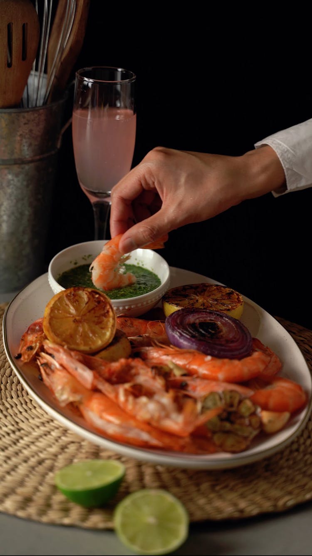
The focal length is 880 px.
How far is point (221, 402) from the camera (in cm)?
57.8
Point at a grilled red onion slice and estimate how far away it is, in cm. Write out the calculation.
Pixel: (209, 333)
Opposite edges: (165, 322), (251, 344)
Apparent span = √((251 − 165)² + (344 − 322)²) = 89 px
True span ≈ 6.5 cm
Depth = focal length × true span / apparent span = 880 × 6.5 / 89 = 64.3 cm
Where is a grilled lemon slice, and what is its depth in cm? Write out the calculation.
Pixel: (204, 299)
Opposite edges: (162, 297), (243, 301)
Apparent span = √((243 − 162)² + (301 − 297)²) = 81 px
True span ≈ 6.6 cm
Depth = focal length × true span / apparent span = 880 × 6.6 / 81 = 71.7 cm
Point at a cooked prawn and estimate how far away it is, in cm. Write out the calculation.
Pixel: (112, 414)
Opposite edges: (41, 374), (211, 452)
Apparent span = √((211 − 41)² + (452 − 374)²) = 187 px
True span ≈ 12.3 cm
Depth = focal length × true span / apparent span = 880 × 12.3 / 187 = 57.9 cm
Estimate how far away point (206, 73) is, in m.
0.86
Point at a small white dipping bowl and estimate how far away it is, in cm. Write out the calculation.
Pixel: (135, 258)
Opposite edges: (52, 258), (167, 287)
Apparent span = √((167 − 52)² + (287 − 258)²) = 119 px
True span ≈ 10.4 cm
Depth = focal length × true span / apparent span = 880 × 10.4 / 119 = 76.9 cm
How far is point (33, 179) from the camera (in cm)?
79.9
